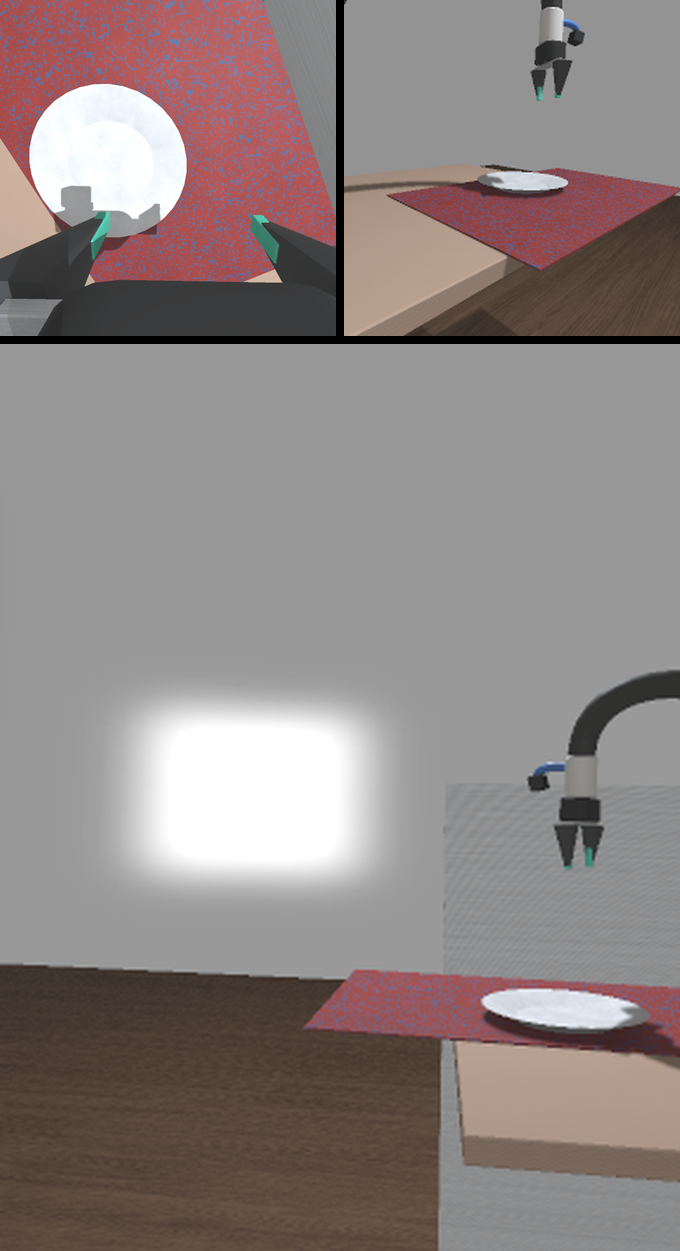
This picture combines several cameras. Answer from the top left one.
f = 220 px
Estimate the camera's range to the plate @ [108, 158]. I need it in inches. I'd estimate 13.2 in.
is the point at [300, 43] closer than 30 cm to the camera No
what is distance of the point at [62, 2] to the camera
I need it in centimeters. I'd estimate 29.2 cm.
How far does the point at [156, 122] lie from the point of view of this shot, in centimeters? Estimated at 31.3 cm.
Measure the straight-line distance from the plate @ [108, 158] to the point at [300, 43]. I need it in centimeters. That's roughly 59.8 cm.
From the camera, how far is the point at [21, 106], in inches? Maybe 12.7 in.
